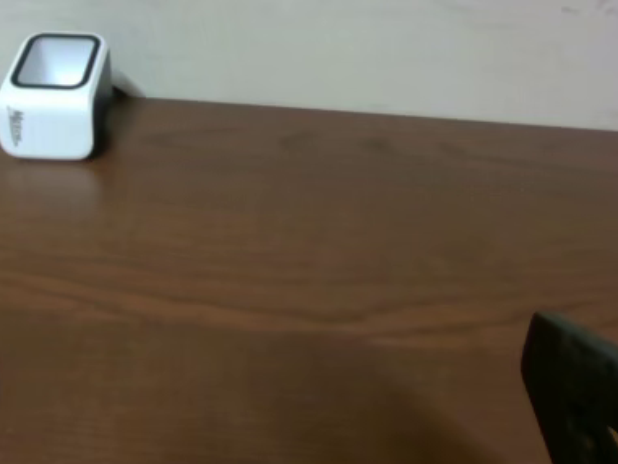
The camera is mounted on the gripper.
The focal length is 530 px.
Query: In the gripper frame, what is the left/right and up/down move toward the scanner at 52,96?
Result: Left 6.6 inches, down 2.0 inches.
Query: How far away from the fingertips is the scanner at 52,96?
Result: ~16.0 inches.
